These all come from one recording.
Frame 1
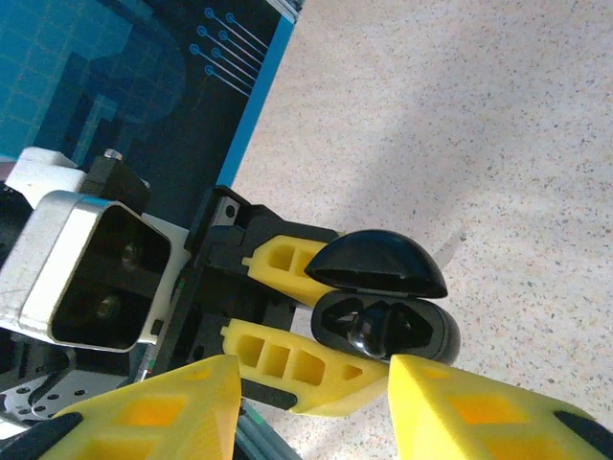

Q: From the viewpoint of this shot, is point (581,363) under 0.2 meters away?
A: nope
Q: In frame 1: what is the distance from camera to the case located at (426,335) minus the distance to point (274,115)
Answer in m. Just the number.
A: -0.554
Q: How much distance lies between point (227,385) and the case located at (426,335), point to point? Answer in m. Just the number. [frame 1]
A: 0.065
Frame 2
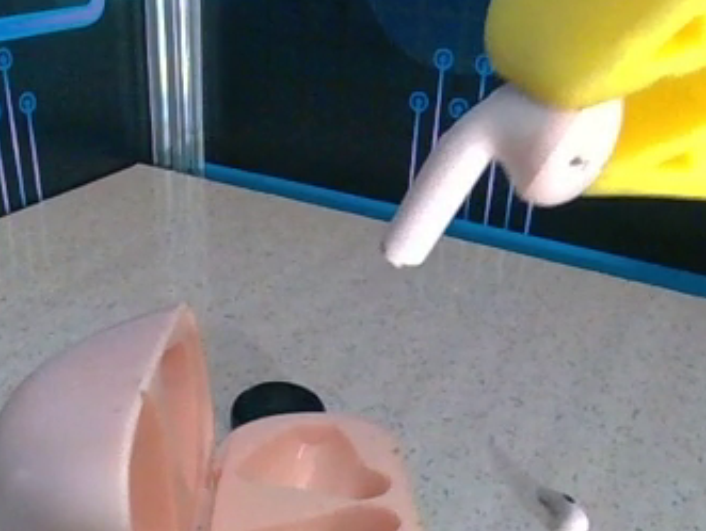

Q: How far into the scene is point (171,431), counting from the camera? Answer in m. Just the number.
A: 0.079
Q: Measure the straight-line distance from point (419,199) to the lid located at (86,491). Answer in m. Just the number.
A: 0.057
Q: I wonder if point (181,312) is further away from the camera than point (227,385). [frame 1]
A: yep
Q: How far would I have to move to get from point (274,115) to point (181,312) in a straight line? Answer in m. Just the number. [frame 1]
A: 0.574
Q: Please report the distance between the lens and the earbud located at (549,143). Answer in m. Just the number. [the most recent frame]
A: 0.090
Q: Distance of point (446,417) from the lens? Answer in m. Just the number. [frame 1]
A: 0.061
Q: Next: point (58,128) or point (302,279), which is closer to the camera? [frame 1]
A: point (302,279)
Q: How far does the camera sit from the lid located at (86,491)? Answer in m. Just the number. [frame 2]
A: 0.057
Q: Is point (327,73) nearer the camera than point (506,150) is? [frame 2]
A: nope
